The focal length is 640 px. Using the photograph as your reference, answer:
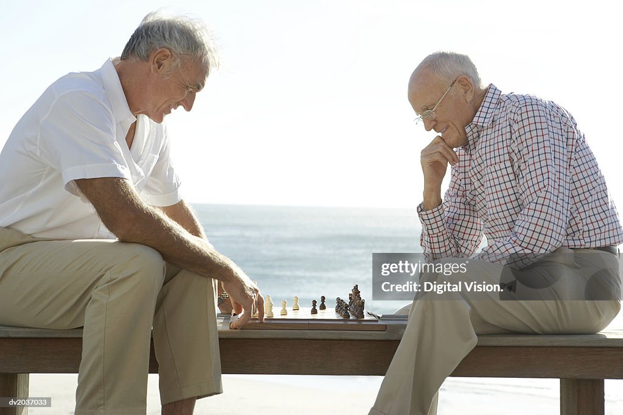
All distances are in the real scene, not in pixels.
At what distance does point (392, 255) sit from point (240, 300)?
584 millimetres

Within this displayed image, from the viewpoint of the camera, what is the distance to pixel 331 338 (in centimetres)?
226

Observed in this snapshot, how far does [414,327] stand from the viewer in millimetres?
2037

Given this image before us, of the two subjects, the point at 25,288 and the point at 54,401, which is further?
the point at 54,401

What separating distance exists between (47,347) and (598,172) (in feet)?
6.66

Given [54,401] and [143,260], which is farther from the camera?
[54,401]

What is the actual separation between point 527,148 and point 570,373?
784mm

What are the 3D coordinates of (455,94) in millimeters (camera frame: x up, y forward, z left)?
(451, 2580, -579)

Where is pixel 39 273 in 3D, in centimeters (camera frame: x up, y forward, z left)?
(-21, 209, 88)

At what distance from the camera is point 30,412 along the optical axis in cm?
448

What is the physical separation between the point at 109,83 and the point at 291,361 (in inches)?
46.7

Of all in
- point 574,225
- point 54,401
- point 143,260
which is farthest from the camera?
point 54,401

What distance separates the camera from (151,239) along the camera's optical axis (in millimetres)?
2057

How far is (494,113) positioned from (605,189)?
0.49m

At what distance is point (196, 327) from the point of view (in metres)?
2.13

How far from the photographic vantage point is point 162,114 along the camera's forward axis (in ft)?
8.08

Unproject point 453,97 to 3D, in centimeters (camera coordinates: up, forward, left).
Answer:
(44, 258, -57)

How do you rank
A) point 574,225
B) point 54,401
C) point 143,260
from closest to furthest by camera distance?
1. point 143,260
2. point 574,225
3. point 54,401

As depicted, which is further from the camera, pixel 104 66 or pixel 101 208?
pixel 104 66

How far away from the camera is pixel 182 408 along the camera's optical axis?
2.14m

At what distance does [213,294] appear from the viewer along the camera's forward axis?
2.22 meters

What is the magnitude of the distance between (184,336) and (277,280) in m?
17.5

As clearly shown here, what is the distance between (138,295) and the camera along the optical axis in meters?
1.93
